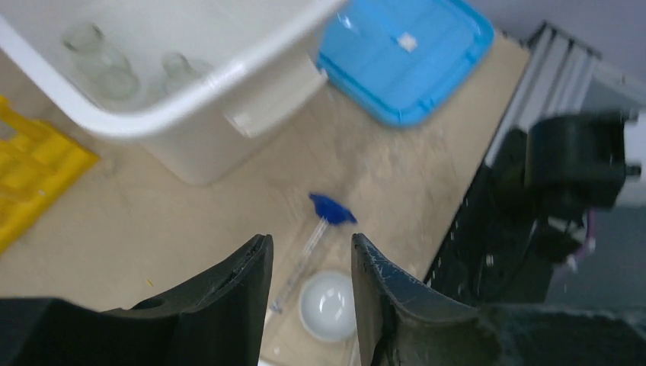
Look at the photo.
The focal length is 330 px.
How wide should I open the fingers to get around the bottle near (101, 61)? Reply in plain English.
About 41 mm, judging by the image.
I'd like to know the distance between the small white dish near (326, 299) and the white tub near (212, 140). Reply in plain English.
Around 187 mm, point to point.
